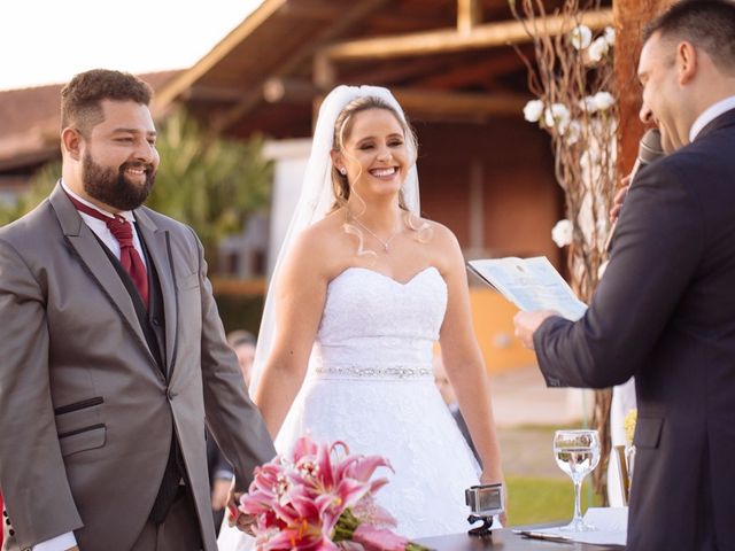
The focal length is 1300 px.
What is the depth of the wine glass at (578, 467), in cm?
341.2
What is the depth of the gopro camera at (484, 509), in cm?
323.8
